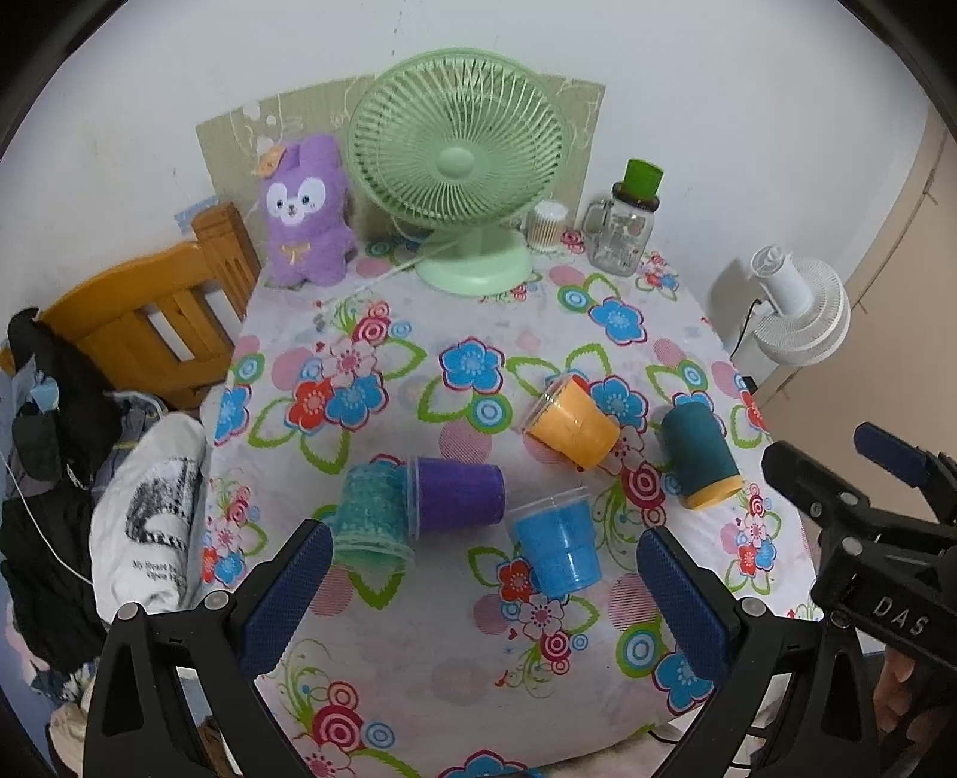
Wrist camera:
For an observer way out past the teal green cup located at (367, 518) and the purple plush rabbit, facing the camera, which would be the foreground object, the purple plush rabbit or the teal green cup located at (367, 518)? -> The purple plush rabbit
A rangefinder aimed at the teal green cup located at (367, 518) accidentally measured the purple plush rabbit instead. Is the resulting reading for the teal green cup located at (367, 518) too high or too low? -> Too high
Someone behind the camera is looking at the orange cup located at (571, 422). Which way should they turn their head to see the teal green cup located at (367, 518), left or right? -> Left
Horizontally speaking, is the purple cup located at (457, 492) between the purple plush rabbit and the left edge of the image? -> No
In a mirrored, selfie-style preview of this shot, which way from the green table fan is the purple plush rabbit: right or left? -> Right
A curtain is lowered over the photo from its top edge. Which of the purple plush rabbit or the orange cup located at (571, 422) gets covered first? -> The purple plush rabbit
